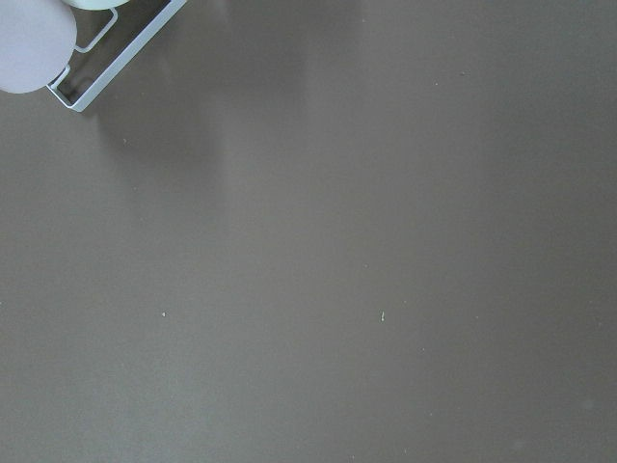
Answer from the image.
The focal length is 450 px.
Operator: How far back from the lens is the point at <458, 52> in inches?
Robot: About 14.1 inches.
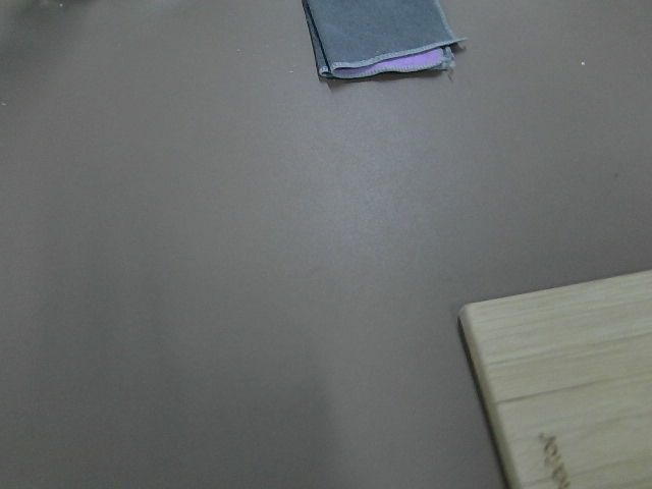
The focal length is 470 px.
Operator: How far back from the lens is the point at <571, 385> in inches?
Robot: About 11.5 inches.
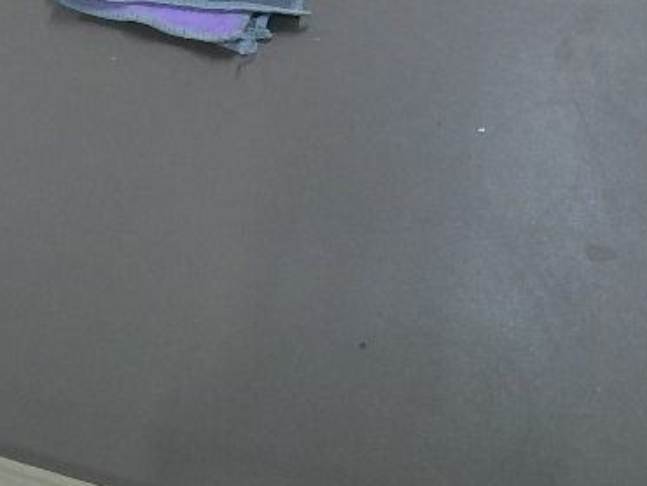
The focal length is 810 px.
Operator: How far back from the lens is the point at <292, 39> in inches?
Robot: About 16.7 inches.
